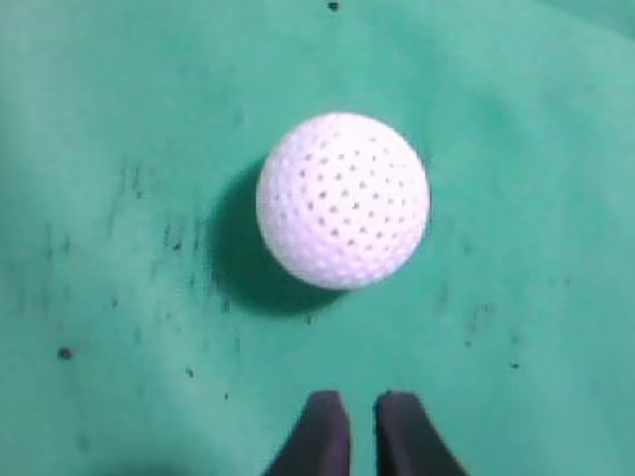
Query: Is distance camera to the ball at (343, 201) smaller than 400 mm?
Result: Yes.
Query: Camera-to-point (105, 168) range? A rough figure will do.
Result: 211 mm.
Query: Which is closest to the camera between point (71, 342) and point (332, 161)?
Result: Point (332, 161).
